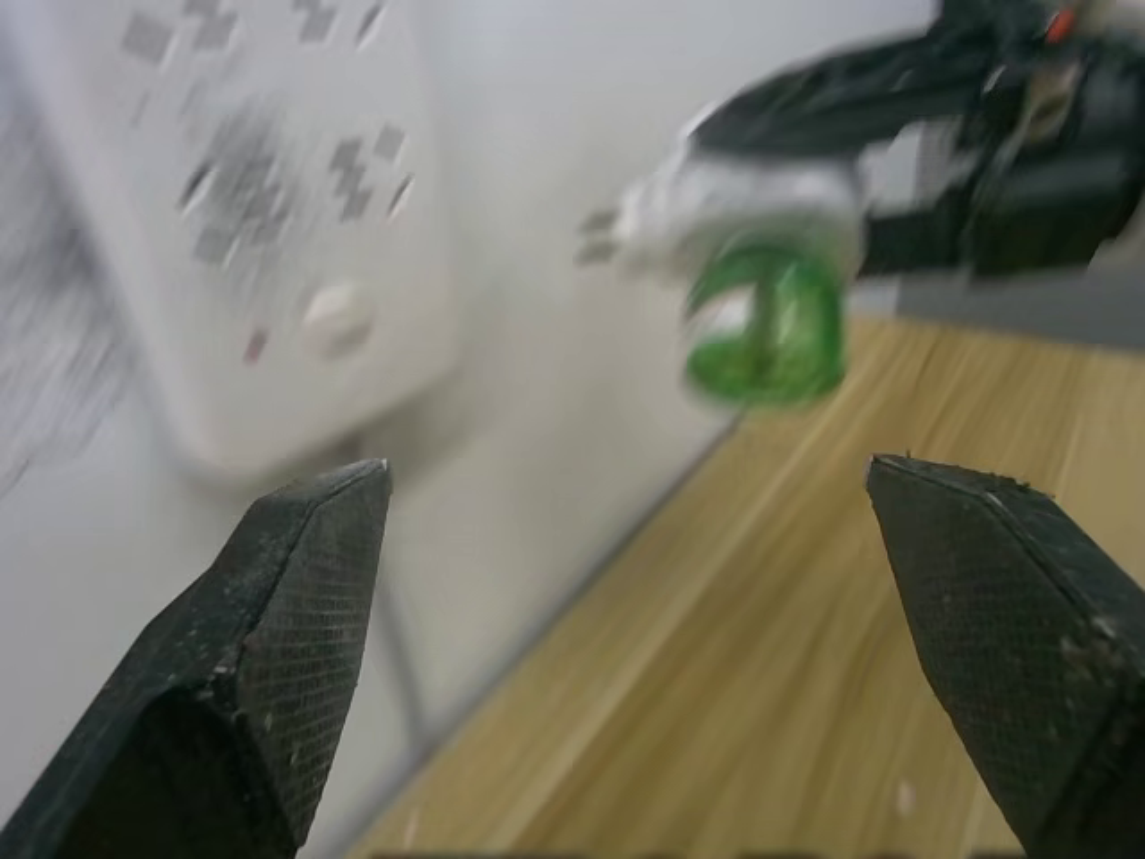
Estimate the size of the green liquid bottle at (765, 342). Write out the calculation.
True size ≈ 4.2 cm
Opposite edges: (765, 244), (765, 405)
Apparent size = 405 − 244 = 161 px
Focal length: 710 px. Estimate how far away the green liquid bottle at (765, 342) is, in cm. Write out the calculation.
Depth = focal length × true size ÷ apparent size = 710 × 4.2 ÷ 161 = 18.5 cm
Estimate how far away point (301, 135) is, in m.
0.163
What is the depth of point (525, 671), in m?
0.333
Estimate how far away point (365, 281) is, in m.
0.191
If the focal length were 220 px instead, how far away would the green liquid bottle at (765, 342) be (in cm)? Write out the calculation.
Depth = focal length × true size ÷ apparent size = 220 × 4.2 ÷ 161 = 5.7 cm
